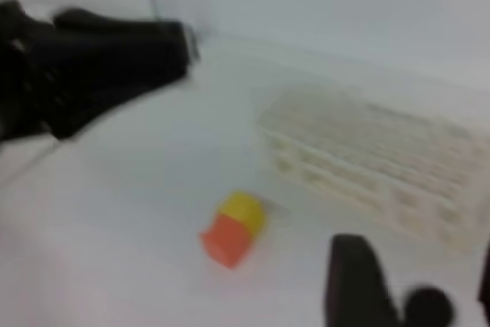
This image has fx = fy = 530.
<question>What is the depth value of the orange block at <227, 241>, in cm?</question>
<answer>Approximately 51.5 cm.</answer>
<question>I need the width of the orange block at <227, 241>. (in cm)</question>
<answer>Looks like 4.5 cm.</answer>
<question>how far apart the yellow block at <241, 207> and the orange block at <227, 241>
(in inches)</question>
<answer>It's about 1.6 in.</answer>
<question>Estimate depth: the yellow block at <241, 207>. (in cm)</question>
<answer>The depth is 53.9 cm.</answer>
